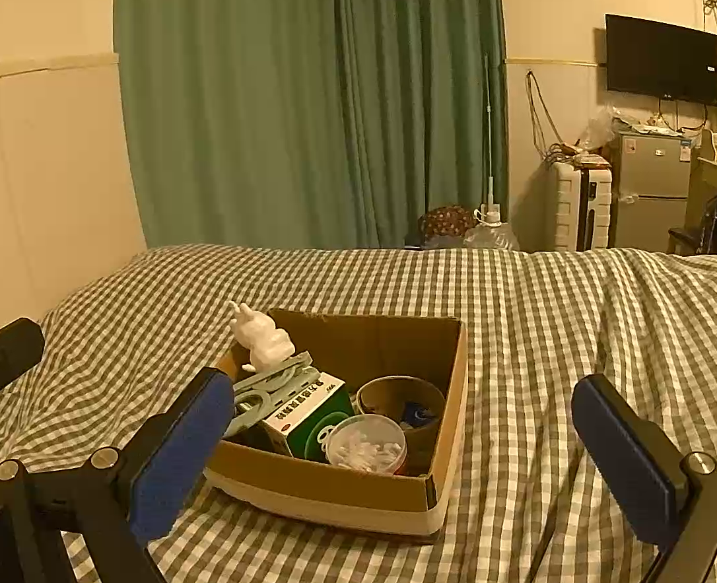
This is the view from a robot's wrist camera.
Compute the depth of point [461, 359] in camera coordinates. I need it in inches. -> I'd estimate 14.4 in.
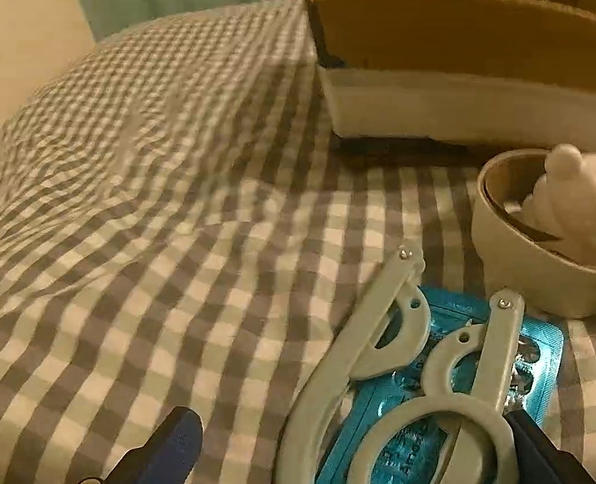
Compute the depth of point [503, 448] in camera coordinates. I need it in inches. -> I'd estimate 3.2 in.
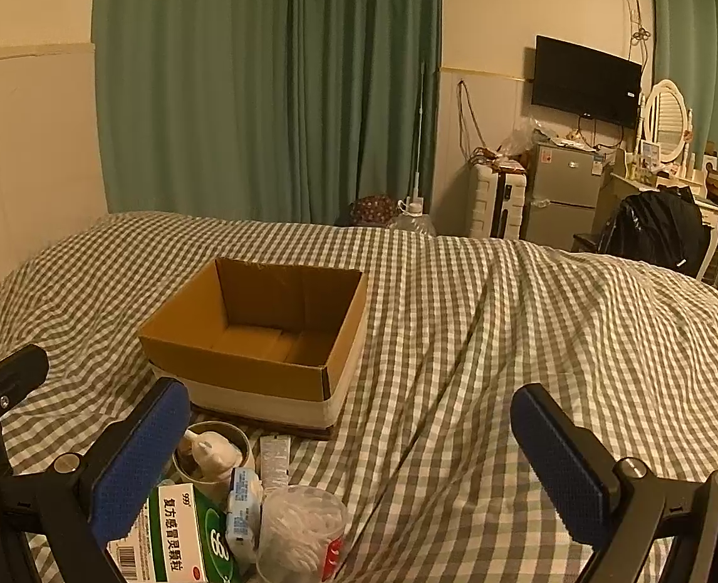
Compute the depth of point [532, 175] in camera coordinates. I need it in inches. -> I'd estimate 75.5 in.
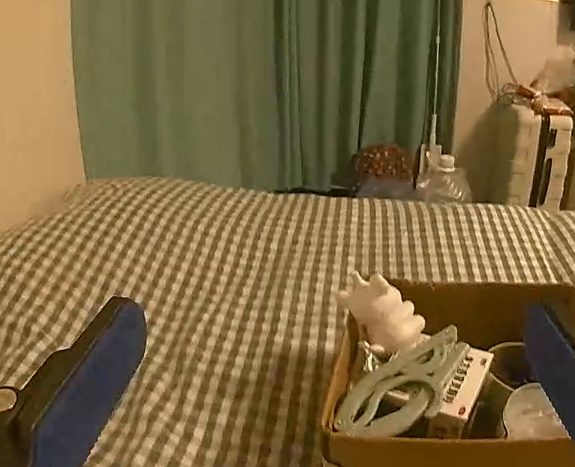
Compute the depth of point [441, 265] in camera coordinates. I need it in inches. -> I'd estimate 23.9 in.
